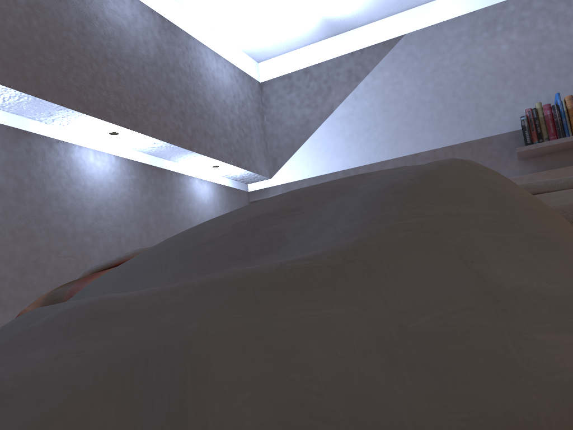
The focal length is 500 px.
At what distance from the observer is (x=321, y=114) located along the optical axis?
12.7 feet

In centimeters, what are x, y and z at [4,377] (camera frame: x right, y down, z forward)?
(-13, 7, 23)

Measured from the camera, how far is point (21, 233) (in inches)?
86.6

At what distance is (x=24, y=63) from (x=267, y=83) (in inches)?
89.8

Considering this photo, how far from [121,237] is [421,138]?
212 cm

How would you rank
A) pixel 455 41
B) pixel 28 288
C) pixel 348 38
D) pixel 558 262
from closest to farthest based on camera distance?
pixel 558 262 < pixel 28 288 < pixel 455 41 < pixel 348 38

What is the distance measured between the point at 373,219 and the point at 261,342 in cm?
12

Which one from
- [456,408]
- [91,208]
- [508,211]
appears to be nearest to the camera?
[456,408]

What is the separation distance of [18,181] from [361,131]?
7.72 feet

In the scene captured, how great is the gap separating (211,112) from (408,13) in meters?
1.63

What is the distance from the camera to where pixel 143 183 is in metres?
2.97

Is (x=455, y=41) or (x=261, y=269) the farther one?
(x=455, y=41)

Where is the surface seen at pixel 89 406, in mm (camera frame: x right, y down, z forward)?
(-84, 81, 211)

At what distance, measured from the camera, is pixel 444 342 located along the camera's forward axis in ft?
0.77

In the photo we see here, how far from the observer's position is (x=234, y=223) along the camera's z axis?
41cm

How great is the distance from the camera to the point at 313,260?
27 centimetres

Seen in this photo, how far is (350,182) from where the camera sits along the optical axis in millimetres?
434

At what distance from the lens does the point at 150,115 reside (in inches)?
110

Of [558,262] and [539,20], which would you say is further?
[539,20]

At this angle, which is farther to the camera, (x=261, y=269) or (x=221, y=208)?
(x=221, y=208)

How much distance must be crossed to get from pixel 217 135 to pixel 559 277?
324 centimetres

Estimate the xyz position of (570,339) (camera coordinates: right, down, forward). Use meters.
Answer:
(0.14, 0.06, 0.25)

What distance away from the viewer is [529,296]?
0.26m
